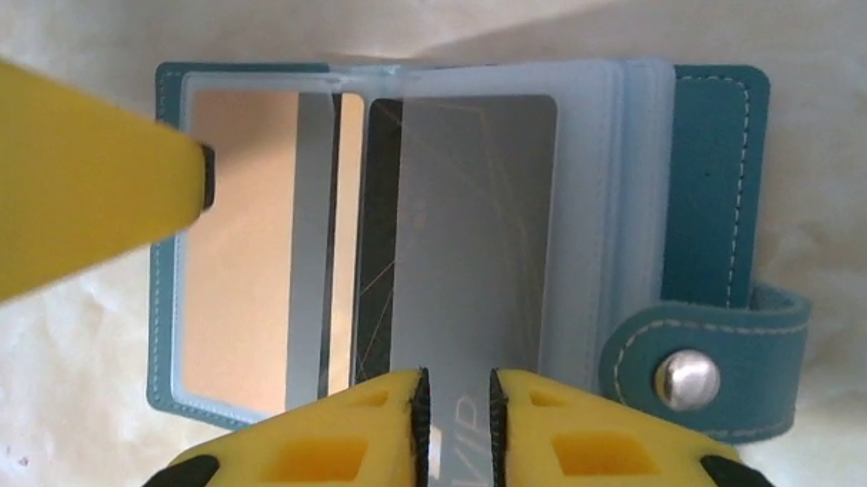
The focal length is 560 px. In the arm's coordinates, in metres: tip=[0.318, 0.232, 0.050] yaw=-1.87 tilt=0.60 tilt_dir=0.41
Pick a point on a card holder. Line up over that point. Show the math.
Card holder: at (707, 207)
Going straight down, the gripper lands at: (496, 365)
Offset right in the image ≈ 0.038 m
Offset up in the image ≈ 0.030 m
Image right, in the arm's axes = (cos(yaw), sin(yaw)) = (cos(-1.87), sin(-1.87)) = (-0.295, -0.956)
Image up, in the arm's axes = (-sin(yaw), cos(yaw)) = (0.956, -0.295)
Move = offset right × image right + offset up × image up = 0.038 × (-0.295, -0.956) + 0.030 × (0.956, -0.295) = (0.017, -0.045) m
Target = tip + move = (0.318, 0.232) + (0.017, -0.045) = (0.335, 0.187) m
Length of the move = √(0.017² + (-0.045)²) = 0.048 m
Lined up before the move (within 0.02 m)? 0.048 ≥ 0.02, so no
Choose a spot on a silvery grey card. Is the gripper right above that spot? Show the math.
Silvery grey card: at (479, 250)
Going straight down, the gripper lands at: (496, 365)
Offset right in the image ≈ -0.004 m
Offset up in the image ≈ 0.022 m
Image right, in the arm's axes = (cos(yaw), sin(yaw)) = (cos(-1.87), sin(-1.87)) = (-0.295, -0.956)
Image up, in the arm's axes = (-sin(yaw), cos(yaw)) = (0.956, -0.295)
Move = offset right × image right + offset up × image up = -0.004 × (-0.295, -0.956) + 0.022 × (0.956, -0.295) = (0.022, -0.003) m
Target = tip + move = (0.318, 0.232) + (0.022, -0.003) = (0.340, 0.229) m
Length of the move = √(0.022² + (-0.003)²) = 0.022 m
Lined up (within 0.02 m)? 0.022 ≥ 0.02, so no
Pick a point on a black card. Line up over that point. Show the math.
Black card: at (379, 250)
Going straight down, the gripper lands at: (496, 365)
Offset right in the image ≈ -0.033 m
Offset up in the image ≈ 0.019 m
Image right, in the arm's axes = (cos(yaw), sin(yaw)) = (cos(-1.87), sin(-1.87)) = (-0.295, -0.956)
Image up, in the arm's axes = (-sin(yaw), cos(yaw)) = (0.956, -0.295)
Move = offset right × image right + offset up × image up = -0.033 × (-0.295, -0.956) + 0.019 × (0.956, -0.295) = (0.028, 0.026) m
Target = tip + move = (0.318, 0.232) + (0.028, 0.026) = (0.346, 0.258) m
Length of the move = √(0.028² + 0.026²) = 0.038 m
Lined up before the move (within 0.02 m)? 0.038 ≥ 0.02, so no
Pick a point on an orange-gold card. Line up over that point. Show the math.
Orange-gold card: at (243, 264)
Going straight down, the gripper lands at: (496, 365)
Offset right in the image ≈ -0.076 m
Offset up in the image ≈ 0.013 m
Image right, in the arm's axes = (cos(yaw), sin(yaw)) = (cos(-1.87), sin(-1.87)) = (-0.295, -0.956)
Image up, in the arm's axes = (-sin(yaw), cos(yaw)) = (0.956, -0.295)
Move = offset right × image right + offset up × image up = -0.076 × (-0.295, -0.956) + 0.013 × (0.956, -0.295) = (0.035, 0.069) m
Target = tip + move = (0.318, 0.232) + (0.035, 0.069) = (0.353, 0.301) m
Length of the move = √(0.035² + 0.069²) = 0.077 m
Lined up before the move (within 0.02 m)? 0.077 ≥ 0.02, so no
